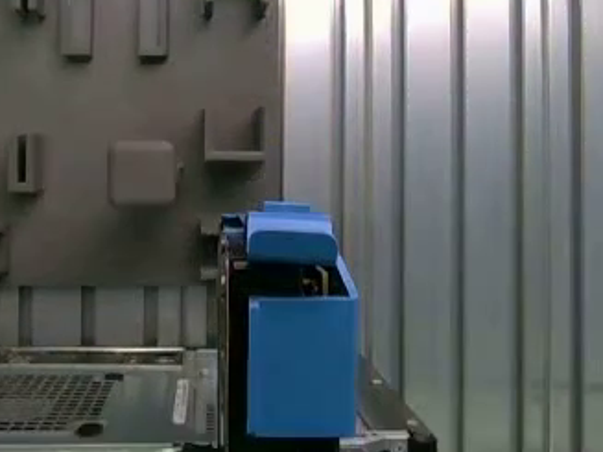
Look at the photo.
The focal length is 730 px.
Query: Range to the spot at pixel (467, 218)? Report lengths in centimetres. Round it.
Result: It's roughly 49 centimetres from the lens.
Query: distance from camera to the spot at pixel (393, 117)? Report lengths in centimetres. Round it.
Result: Estimated at 48 centimetres.
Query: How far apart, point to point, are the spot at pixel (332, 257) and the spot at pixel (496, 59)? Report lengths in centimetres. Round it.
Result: Around 39 centimetres, point to point.
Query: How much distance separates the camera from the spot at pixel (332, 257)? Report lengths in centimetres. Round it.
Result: About 14 centimetres from the camera.
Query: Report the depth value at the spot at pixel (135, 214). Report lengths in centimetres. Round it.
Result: Roughly 45 centimetres from the viewpoint.
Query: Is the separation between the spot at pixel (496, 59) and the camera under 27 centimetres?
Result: Nope.
